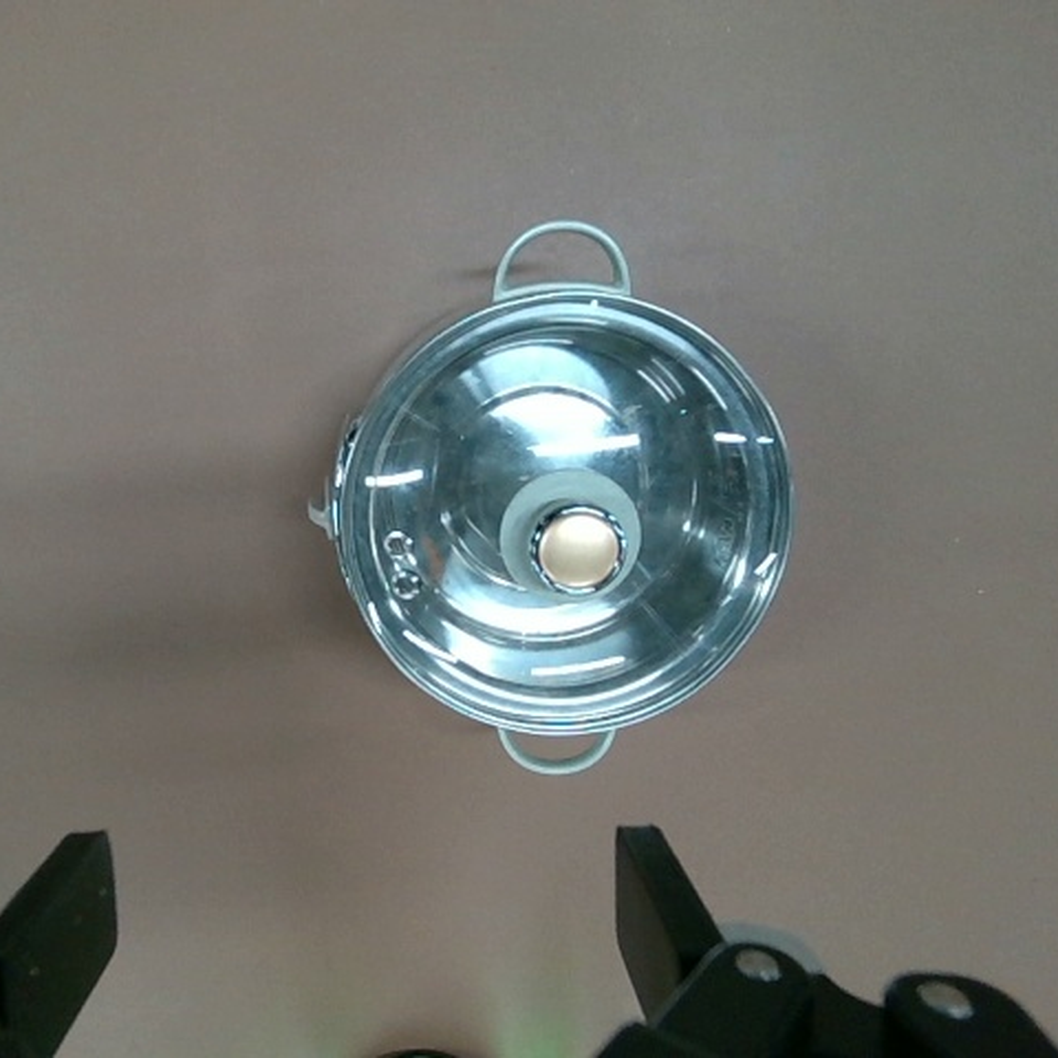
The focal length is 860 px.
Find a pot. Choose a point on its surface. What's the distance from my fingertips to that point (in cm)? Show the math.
Where the fingertips would meet: pixel (365, 843), depth ≈ 16.4 cm
Pot: pixel (556, 512), depth ≈ 41.2 cm
Forward = object depth - fingertip depth = 41.2 - 16.4 = 24.8 cm
Right of the fingertips ≈ 7.6 cm
Down from the fingertips ≈ -6.9 cm
Total distance = √(forward² + right² + down²) = √(24.8² + 7.6² + (-6.9)²) = 26.8 cm
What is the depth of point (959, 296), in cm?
54.7
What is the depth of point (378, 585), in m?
0.480
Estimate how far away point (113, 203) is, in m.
0.550
